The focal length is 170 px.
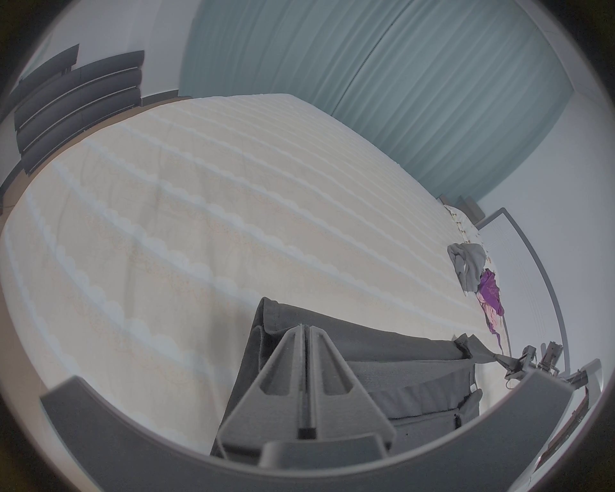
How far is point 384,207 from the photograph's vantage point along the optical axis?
43.2 centimetres

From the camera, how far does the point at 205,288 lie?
0.15m

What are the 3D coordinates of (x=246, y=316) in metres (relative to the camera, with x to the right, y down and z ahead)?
(-0.059, 0.069, 0.151)

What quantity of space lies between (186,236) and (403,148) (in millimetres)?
1635

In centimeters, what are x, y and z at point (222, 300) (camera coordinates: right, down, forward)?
(-8.2, 5.3, 14.8)

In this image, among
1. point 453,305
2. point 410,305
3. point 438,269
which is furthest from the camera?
point 438,269

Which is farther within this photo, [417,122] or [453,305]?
[417,122]

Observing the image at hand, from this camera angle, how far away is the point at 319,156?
41.5cm

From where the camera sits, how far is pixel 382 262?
11.60 inches

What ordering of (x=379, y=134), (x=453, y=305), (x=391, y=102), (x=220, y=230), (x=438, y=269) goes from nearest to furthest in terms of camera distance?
(x=220, y=230), (x=453, y=305), (x=438, y=269), (x=391, y=102), (x=379, y=134)

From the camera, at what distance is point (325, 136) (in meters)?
0.56

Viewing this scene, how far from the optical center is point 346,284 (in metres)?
0.23

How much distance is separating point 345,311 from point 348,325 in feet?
0.09

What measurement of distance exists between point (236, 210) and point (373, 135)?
146.1cm

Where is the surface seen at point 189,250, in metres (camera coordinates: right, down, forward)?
(-0.124, 0.005, 0.155)

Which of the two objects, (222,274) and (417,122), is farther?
(417,122)

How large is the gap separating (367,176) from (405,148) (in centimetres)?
112.6

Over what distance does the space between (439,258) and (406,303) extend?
33.1 cm

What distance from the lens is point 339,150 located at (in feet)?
1.74

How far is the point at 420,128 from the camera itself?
101.2 cm

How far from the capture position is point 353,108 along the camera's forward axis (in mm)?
1055

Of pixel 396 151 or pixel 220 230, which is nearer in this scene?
pixel 220 230

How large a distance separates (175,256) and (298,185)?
0.23 metres
